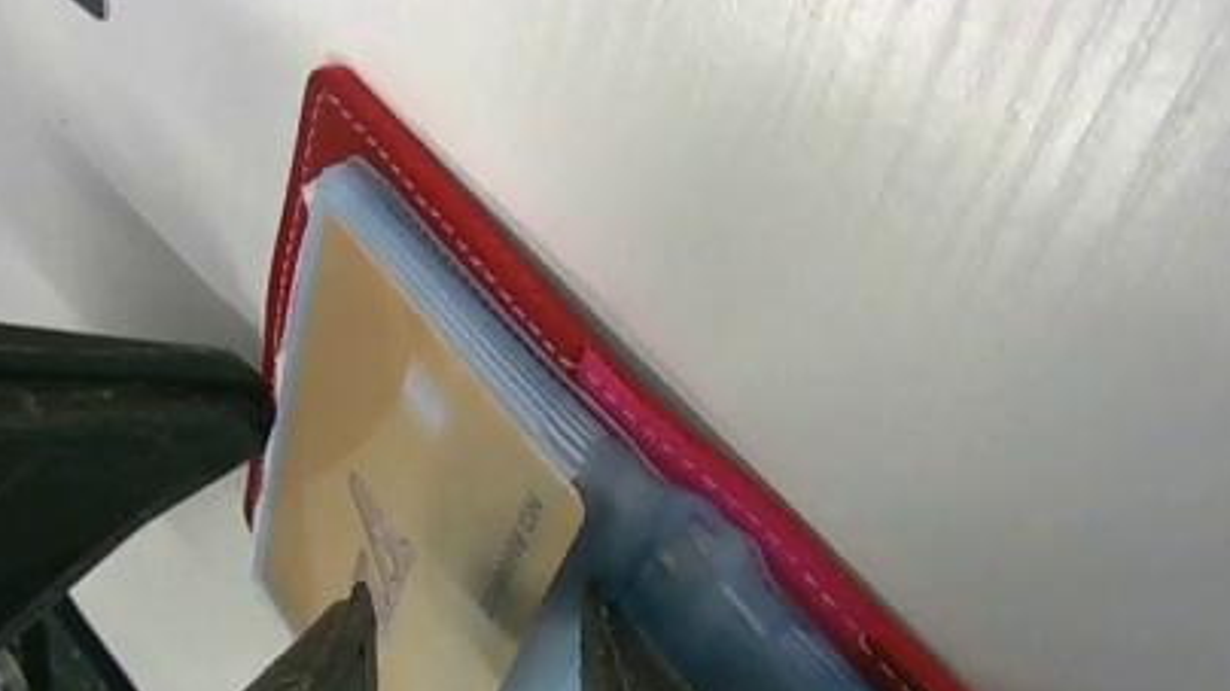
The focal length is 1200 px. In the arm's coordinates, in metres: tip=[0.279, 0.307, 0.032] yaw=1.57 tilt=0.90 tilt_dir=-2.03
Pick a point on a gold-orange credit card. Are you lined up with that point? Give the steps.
Gold-orange credit card: pixel (412, 488)
Spot straight below the gripper: (508, 607)
Gap right in the image ~ -0.020 m
Gap up in the image ~ 0.009 m
Image right, in the arm's axes = (cos(yaw), sin(yaw)) = (cos(1.57), sin(1.57)) = (0.001, 1.000)
Image up, in the arm's axes = (-sin(yaw), cos(yaw)) = (-1.000, 0.001)
Move = gap right * image right + gap up * image up = -0.020 * (0.001, 1.000) + 0.009 * (-1.000, 0.001) = (-0.009, -0.020) m
Target = tip + move = (0.279, 0.307) + (-0.009, -0.020) = (0.270, 0.287) m
Distance to move = sqrt((-0.009)**2 + (-0.020)**2) = 0.022 m
Lined up (within 0.02 m)? 0.022 >= 0.02, so no
